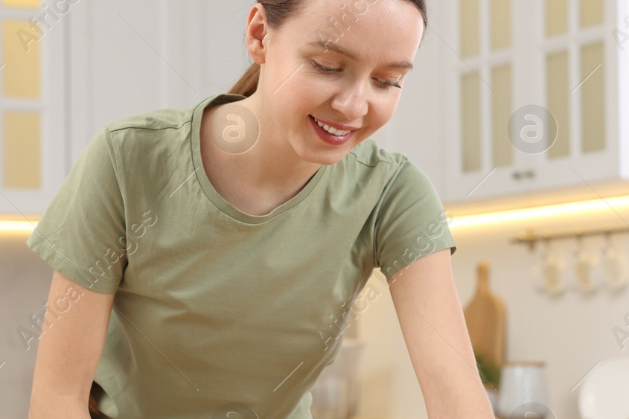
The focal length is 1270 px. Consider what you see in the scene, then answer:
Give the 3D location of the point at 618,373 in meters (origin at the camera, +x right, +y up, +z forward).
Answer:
(0.73, -0.39, 2.98)

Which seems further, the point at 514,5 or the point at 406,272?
the point at 514,5

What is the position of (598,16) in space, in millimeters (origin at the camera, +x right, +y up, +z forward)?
(676, 460, 3026)

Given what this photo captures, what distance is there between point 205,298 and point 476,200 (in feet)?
7.18

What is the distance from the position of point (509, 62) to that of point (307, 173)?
209 centimetres

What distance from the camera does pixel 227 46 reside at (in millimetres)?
4011

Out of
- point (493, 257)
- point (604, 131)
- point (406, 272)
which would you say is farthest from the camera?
point (493, 257)

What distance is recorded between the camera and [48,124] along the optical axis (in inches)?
149

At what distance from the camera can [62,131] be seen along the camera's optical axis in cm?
379

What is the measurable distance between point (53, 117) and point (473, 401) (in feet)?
9.05

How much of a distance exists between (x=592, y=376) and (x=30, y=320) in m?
1.88

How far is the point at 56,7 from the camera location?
3.84m

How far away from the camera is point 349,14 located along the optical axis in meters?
1.10

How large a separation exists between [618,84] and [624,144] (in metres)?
0.14

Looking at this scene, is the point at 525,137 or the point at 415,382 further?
the point at 415,382

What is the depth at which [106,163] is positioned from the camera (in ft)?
4.02

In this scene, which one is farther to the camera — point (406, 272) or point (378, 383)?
point (378, 383)

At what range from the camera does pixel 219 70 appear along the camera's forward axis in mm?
4011

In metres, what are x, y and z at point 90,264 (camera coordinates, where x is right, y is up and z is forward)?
(-0.21, -0.05, 1.19)

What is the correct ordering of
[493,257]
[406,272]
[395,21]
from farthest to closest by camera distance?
[493,257] > [406,272] > [395,21]

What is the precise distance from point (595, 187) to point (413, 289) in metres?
1.87

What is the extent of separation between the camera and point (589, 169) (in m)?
3.02

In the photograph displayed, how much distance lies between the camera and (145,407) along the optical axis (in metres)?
1.37
